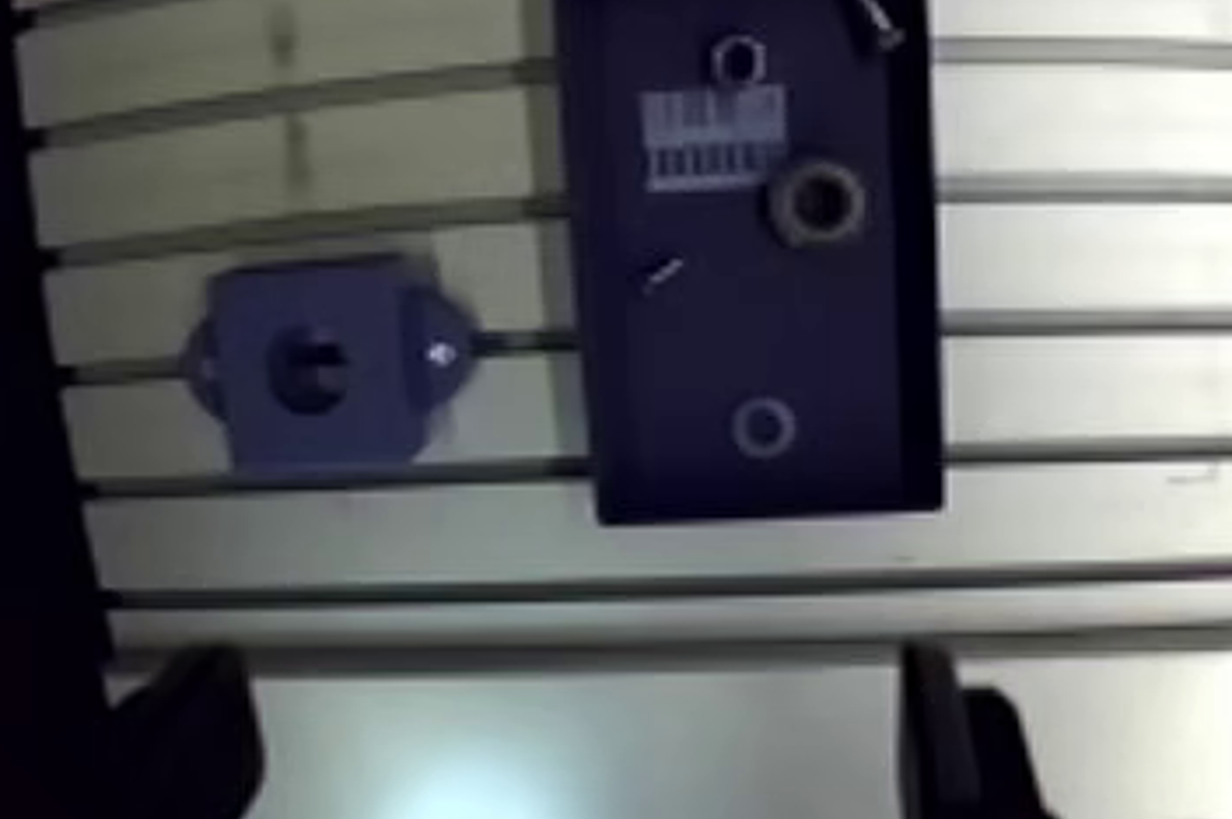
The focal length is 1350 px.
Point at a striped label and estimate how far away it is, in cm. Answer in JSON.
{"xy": [712, 127], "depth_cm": 45.8}
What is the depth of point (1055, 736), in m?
0.534
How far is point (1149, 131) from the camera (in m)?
0.462
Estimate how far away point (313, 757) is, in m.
0.535
